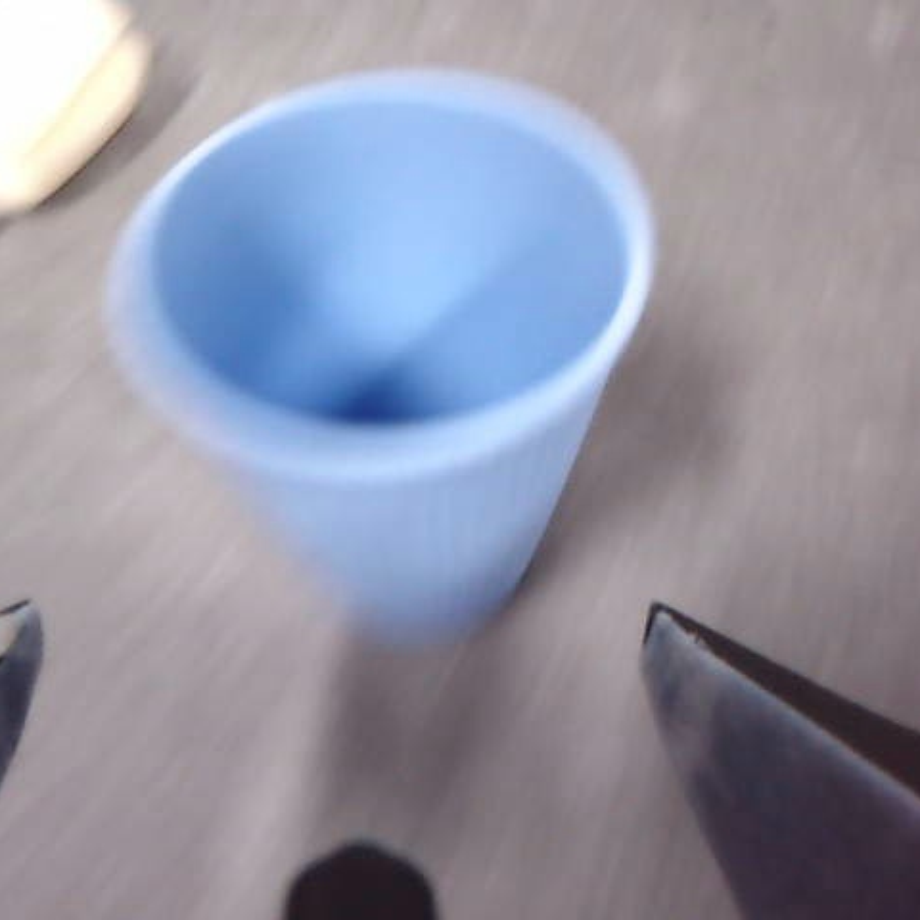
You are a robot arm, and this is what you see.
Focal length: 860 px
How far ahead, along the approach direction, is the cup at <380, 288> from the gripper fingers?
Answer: ~6.8 centimeters
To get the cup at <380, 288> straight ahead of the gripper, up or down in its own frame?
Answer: up
